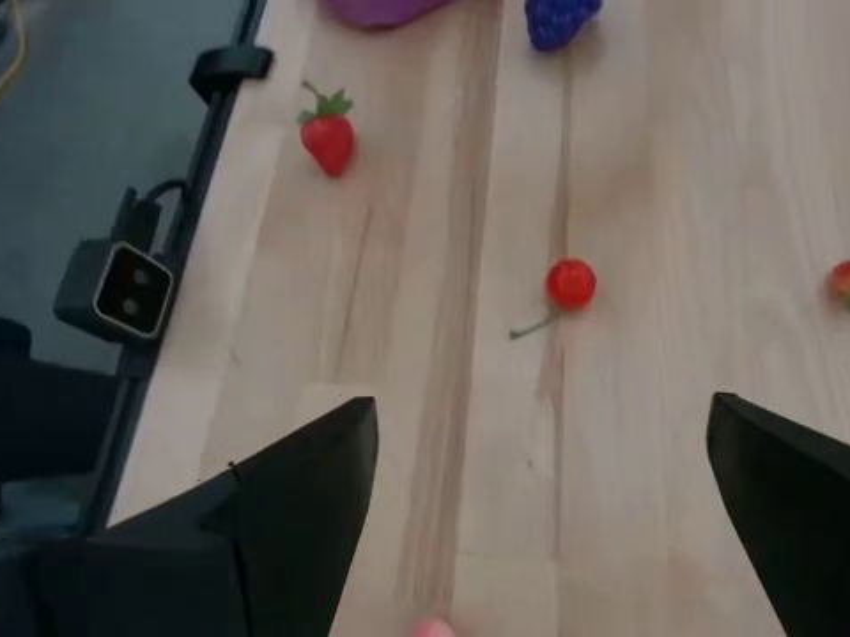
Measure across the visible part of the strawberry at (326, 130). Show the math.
True size ≈ 4.8 cm
Endpoints: (323, 94), (331, 175)
Size in pixels = √((331 − 323)² + (175 − 94)²) = 81 px
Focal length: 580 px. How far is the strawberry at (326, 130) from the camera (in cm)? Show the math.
Depth = focal length × true size ÷ size in pixels = 580 × 4.8 ÷ 81 = 34.4 cm
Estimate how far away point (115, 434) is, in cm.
31.4
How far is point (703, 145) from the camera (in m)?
0.326
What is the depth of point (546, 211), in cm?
32.6
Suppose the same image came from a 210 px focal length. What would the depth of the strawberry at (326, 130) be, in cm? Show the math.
Depth = focal length × true size ÷ size in pixels = 210 × 4.8 ÷ 81 = 12.4 cm
